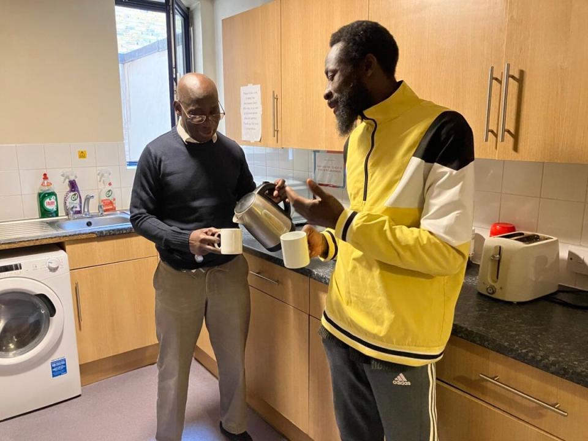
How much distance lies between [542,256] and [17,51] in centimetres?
280

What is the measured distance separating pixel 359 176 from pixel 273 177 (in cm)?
156

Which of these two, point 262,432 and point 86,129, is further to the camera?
point 86,129

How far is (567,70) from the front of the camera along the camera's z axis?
1.15m

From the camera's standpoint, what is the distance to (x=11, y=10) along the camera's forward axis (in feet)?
8.26

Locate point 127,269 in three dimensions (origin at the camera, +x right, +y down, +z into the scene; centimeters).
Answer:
(-92, 27, 252)

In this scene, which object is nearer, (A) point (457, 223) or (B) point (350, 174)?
(A) point (457, 223)

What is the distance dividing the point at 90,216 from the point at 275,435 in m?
1.72

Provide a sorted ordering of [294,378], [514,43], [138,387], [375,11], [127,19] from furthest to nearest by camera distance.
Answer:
1. [127,19]
2. [138,387]
3. [294,378]
4. [375,11]
5. [514,43]

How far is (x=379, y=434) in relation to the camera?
1378mm

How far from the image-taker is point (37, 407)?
7.54 feet

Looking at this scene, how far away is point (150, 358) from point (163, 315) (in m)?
1.11

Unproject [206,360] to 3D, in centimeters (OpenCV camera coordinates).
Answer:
(-51, 82, 267)

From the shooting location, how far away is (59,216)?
2.79 m

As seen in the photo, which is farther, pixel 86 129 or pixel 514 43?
pixel 86 129

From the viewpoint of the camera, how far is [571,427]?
1060 millimetres

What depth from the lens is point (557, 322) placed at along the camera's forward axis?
1285 mm

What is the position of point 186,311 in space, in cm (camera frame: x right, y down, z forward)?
(-43, 36, 182)

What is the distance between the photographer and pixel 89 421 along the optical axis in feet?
7.25

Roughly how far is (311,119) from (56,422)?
188cm

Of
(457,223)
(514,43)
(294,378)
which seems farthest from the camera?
(294,378)

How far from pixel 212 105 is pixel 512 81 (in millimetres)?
1007

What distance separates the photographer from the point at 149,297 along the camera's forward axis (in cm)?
262
